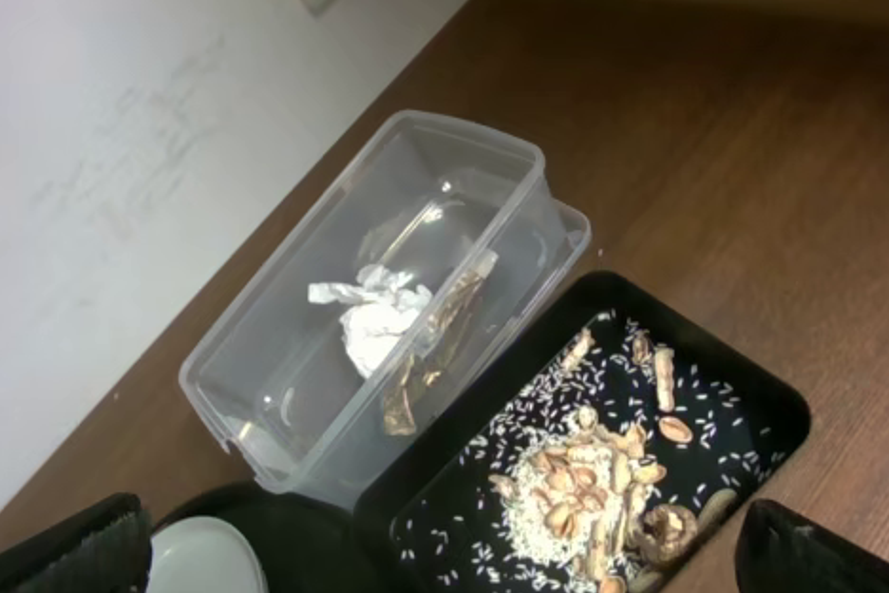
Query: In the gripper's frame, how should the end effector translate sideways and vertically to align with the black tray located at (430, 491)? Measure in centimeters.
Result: Move 0.9 cm to the left and 25.6 cm down.
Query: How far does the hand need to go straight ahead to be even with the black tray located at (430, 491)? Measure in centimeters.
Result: Approx. 29.9 cm.
